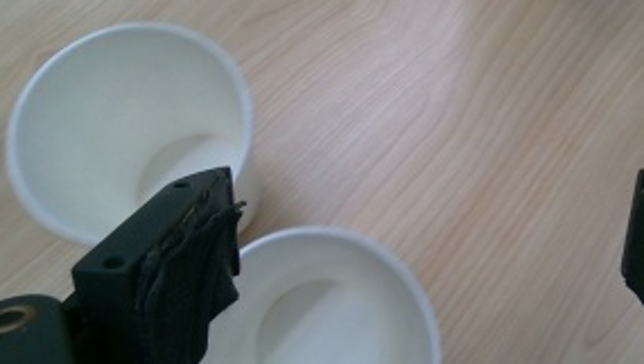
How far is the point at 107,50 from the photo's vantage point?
0.171m

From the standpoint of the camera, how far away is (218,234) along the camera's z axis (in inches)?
3.51

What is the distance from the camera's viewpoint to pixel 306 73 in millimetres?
248

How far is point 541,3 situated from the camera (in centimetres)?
25.5

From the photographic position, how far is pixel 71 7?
0.865ft

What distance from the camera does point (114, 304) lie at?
6.8 centimetres

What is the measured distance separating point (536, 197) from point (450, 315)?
0.070 metres

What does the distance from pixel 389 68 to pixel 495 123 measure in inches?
2.36

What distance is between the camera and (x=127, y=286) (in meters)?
0.067

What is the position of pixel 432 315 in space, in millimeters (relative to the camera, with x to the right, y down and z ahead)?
(48, 57, 206)

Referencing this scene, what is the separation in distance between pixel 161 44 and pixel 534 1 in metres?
0.195

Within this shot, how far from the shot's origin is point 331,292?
0.218 meters

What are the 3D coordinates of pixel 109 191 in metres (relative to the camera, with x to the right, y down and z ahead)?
(-0.084, 0.004, 0.209)

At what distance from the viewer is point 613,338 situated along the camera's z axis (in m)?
0.206

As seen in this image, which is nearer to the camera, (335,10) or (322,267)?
(322,267)

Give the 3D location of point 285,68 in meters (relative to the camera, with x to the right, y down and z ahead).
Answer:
(-0.017, -0.056, 0.250)

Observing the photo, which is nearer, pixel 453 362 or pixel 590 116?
pixel 453 362

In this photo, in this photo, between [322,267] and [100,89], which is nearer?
[100,89]

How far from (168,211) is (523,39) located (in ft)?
0.743

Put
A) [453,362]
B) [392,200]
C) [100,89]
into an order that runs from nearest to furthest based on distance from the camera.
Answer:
[100,89] → [453,362] → [392,200]

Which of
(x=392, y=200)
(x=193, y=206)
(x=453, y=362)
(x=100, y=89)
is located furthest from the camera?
(x=392, y=200)

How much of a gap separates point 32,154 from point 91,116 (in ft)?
0.097

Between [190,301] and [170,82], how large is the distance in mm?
130
